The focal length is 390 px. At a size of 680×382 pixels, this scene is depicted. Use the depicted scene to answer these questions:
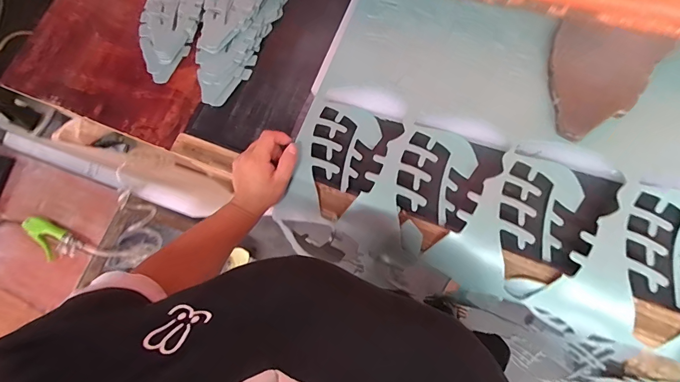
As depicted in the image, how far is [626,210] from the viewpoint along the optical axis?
0.431 meters

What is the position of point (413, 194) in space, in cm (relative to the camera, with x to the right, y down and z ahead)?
(9.0, 0.5, 48.2)

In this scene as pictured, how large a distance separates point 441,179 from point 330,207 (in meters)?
0.148

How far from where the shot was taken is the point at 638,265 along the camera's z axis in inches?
16.23

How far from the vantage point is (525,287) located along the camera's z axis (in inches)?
17.24

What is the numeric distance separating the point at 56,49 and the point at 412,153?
2.288 ft

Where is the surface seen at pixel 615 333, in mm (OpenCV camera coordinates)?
(294, 152, 422)

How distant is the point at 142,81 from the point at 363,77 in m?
0.382

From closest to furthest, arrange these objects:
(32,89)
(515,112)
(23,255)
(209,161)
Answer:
1. (515,112)
2. (209,161)
3. (32,89)
4. (23,255)

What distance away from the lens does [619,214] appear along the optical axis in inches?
16.89

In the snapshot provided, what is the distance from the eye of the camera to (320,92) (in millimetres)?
552

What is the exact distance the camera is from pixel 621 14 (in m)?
0.440

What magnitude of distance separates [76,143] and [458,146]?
1.252m

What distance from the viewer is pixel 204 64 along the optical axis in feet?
2.105

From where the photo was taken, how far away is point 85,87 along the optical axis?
0.683 m

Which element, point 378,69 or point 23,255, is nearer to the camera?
point 378,69

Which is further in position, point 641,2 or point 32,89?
point 32,89

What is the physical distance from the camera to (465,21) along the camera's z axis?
558mm

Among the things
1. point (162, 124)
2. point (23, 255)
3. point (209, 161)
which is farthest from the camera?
point (23, 255)

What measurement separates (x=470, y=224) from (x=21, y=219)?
1032 mm

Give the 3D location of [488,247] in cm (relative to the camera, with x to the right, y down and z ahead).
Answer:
(16.8, 6.5, 44.8)

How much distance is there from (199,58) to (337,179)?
0.332 metres

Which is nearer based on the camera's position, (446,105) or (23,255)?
(446,105)
